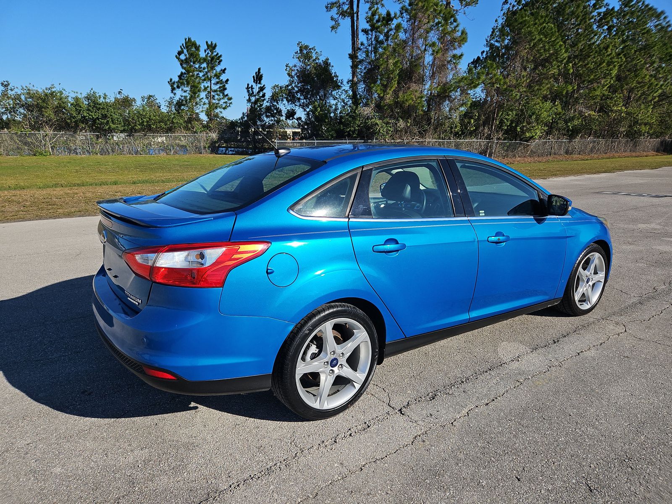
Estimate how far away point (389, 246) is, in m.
2.363
